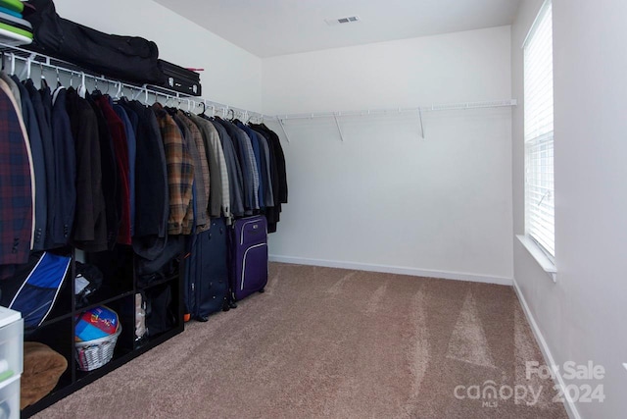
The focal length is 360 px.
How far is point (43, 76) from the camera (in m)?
1.749
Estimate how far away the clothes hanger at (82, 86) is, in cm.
199.0
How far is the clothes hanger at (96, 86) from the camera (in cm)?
204.3
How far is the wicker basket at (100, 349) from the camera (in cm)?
192.4
